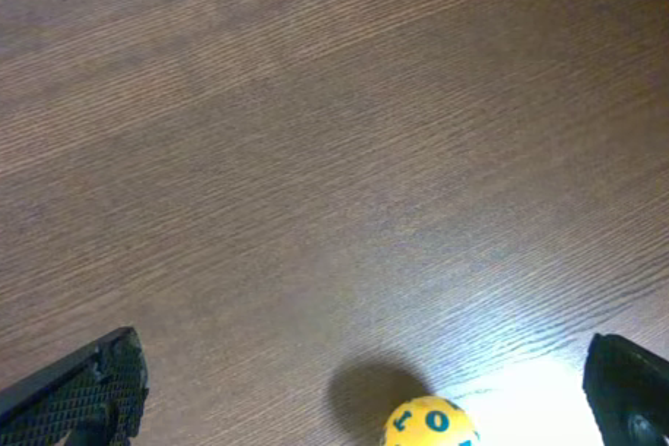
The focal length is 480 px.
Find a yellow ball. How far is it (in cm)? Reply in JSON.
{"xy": [428, 423], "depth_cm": 28.5}
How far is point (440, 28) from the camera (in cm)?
35.9
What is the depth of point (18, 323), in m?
0.28
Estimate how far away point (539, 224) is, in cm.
36.9
